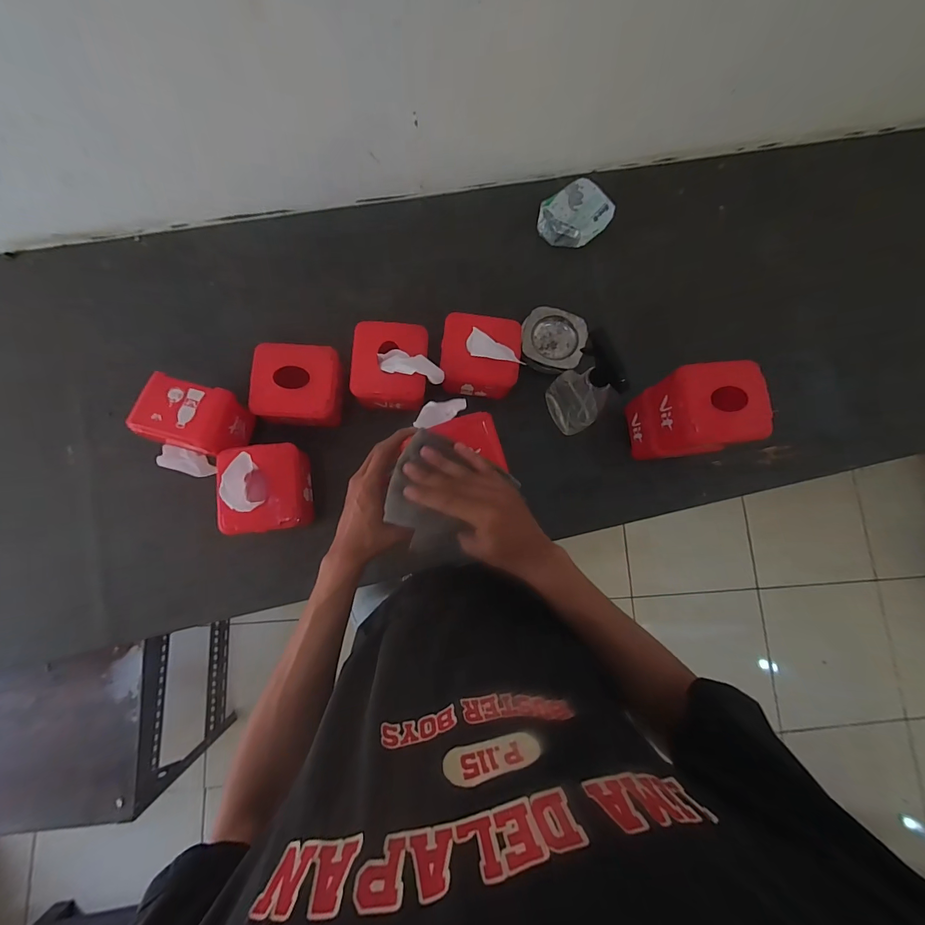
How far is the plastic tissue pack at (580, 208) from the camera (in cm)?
74.9
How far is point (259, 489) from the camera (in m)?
0.534
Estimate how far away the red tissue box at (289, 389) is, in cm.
64.3
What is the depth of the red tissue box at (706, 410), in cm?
59.0
